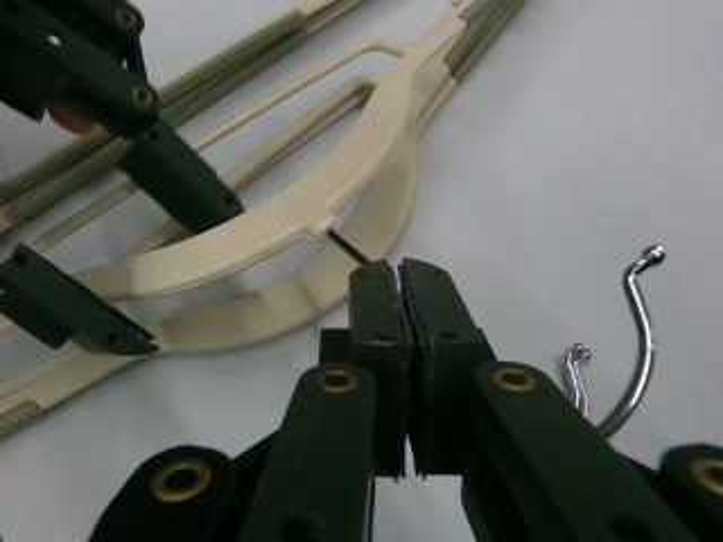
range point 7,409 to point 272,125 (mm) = 144
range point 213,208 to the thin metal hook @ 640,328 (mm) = 141
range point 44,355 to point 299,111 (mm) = 138
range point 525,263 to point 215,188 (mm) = 108
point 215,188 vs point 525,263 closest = point 215,188
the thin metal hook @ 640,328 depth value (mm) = 161
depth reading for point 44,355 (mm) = 166
